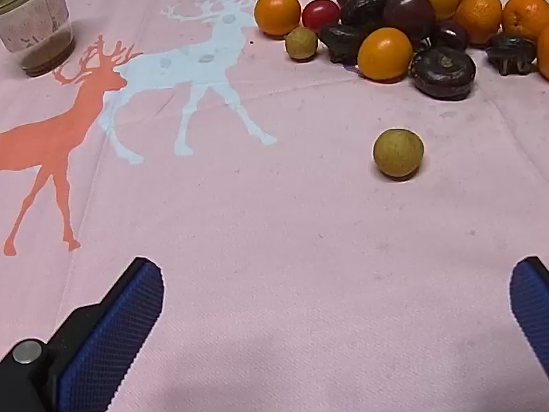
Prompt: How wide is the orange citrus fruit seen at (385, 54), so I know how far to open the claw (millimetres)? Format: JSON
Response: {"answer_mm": 34}

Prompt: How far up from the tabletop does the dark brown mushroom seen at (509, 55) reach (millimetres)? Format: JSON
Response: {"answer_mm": 22}

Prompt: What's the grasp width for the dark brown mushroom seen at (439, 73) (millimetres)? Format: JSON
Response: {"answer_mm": 42}

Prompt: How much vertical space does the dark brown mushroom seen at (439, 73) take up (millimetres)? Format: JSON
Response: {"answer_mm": 17}

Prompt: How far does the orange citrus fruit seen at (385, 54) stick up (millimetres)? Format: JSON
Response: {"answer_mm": 26}

